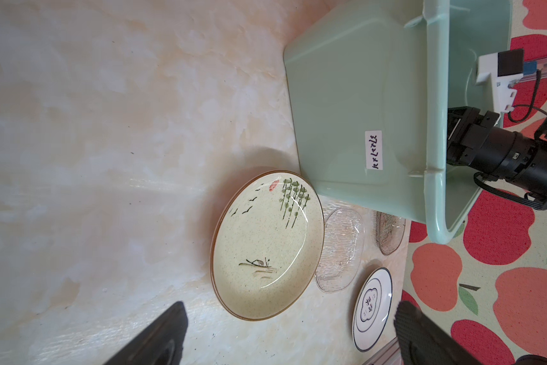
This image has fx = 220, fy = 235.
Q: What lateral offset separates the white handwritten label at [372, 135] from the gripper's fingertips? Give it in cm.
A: right 8.5 cm
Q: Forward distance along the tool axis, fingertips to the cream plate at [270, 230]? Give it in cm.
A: 18.2 cm
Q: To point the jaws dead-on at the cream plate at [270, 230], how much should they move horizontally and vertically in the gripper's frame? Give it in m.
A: left 0.028 m / down 0.095 m
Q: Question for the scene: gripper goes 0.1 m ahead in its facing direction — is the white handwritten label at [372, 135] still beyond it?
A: yes
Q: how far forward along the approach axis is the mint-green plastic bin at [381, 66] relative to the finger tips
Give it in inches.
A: 6.1 in
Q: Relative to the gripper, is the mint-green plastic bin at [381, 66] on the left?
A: no
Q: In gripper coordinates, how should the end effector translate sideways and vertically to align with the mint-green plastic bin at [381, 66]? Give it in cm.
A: right 8.2 cm / up 9.3 cm
